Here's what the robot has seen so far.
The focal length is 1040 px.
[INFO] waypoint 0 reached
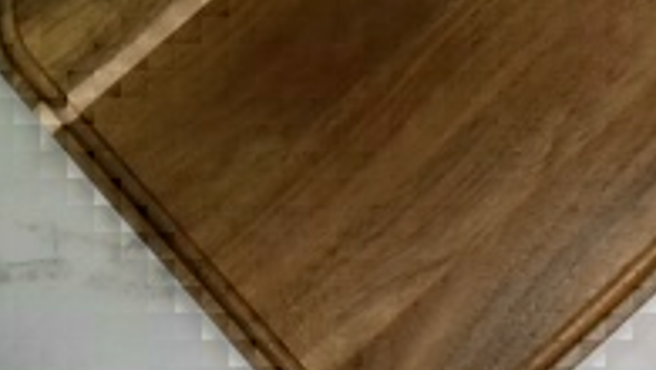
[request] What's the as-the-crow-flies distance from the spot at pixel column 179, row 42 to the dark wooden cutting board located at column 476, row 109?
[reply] ~0.135 m.
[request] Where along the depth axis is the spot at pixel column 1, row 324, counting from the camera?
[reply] ~0.482 m.
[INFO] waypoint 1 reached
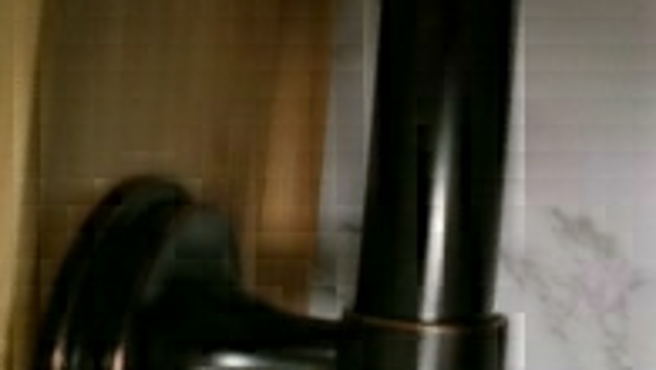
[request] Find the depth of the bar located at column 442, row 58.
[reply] ~0.150 m.
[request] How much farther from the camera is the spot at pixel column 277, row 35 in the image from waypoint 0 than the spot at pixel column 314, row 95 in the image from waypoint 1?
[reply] 0.220 m.
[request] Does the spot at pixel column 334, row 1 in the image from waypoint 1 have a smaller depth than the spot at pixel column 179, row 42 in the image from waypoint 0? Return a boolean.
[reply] True
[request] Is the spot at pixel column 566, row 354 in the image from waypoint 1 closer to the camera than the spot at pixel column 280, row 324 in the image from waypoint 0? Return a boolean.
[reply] True
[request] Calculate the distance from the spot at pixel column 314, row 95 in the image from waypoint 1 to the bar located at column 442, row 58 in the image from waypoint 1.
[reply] ~0.091 m.
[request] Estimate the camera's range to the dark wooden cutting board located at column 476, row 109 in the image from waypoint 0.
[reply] ~0.442 m.
